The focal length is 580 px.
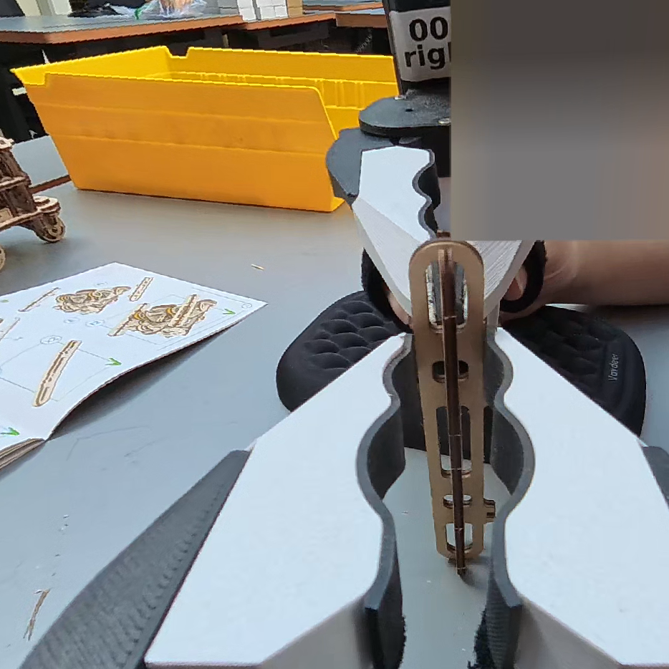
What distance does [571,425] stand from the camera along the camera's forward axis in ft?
0.30

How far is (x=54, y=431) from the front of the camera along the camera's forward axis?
29.8 cm

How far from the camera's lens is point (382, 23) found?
167.8 cm

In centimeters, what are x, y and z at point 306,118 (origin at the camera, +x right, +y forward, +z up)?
(-1.3, 49.1, 16.8)

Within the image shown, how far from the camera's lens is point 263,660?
64 mm

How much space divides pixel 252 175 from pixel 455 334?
0.44 metres

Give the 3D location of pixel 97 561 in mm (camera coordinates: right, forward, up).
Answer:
(-81, 225, -84)

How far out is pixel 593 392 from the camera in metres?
0.25

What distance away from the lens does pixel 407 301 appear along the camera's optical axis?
156 mm

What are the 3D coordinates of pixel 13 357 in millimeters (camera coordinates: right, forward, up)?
(-157, 341, -15)

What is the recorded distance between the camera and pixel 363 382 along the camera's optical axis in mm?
113

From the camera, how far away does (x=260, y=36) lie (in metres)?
3.37

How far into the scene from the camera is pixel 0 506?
25.9 cm
